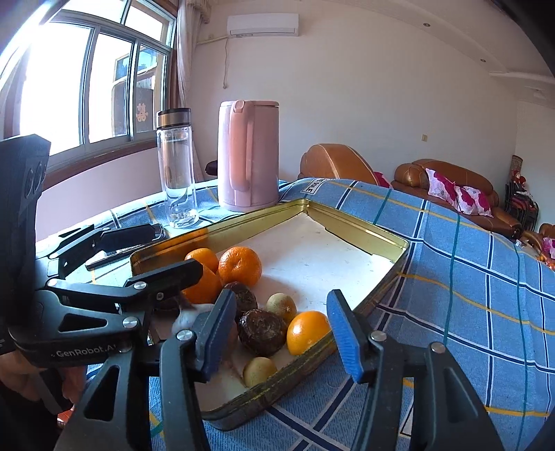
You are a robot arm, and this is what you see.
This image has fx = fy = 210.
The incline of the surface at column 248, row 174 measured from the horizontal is 89 deg.
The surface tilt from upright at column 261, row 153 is 1 deg.
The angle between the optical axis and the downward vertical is 62 deg.
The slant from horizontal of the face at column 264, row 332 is 19 deg.
